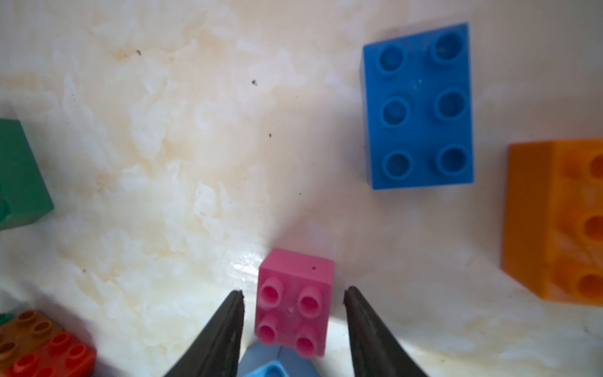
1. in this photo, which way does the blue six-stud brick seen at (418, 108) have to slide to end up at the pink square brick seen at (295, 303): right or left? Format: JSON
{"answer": "left"}
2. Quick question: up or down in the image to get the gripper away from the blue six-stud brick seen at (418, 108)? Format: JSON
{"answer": "down"}
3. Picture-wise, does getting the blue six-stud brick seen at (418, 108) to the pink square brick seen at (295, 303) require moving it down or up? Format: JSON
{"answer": "down"}
